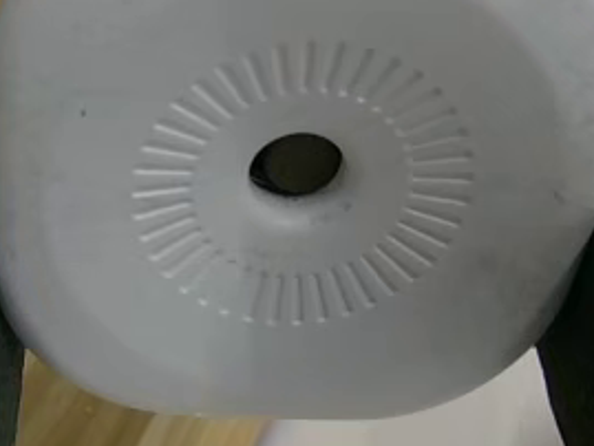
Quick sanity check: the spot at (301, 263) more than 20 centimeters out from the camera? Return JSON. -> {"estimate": false}
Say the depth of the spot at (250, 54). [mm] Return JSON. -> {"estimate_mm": 71}
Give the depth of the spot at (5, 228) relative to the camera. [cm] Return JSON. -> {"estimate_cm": 7.6}
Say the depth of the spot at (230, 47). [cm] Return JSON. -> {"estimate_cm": 7.0}
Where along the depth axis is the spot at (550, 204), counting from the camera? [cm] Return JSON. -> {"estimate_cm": 8.1}
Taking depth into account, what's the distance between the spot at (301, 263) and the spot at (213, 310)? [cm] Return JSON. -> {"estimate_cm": 1.0}
